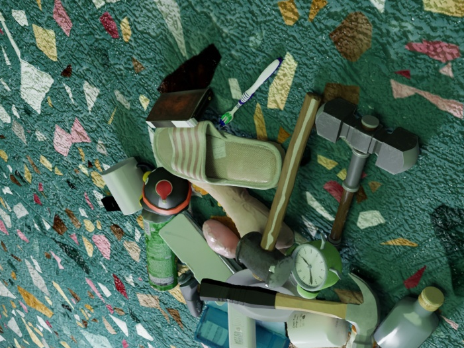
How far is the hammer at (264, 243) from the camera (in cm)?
95.7
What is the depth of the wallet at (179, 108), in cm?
104.5
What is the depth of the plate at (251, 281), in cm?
116.4
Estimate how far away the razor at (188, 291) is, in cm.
140.9
